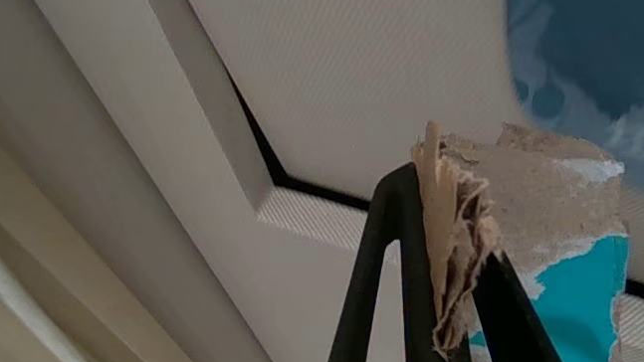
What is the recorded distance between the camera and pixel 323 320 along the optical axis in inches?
12.09

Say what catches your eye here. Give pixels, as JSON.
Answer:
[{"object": "torn cardboard scrap", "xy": [526, 197]}]

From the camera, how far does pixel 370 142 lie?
0.187m

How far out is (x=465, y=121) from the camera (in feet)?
0.516

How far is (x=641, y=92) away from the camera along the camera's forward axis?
12.5 centimetres

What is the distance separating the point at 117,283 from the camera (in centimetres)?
33.5

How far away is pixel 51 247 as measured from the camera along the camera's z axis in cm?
29.8
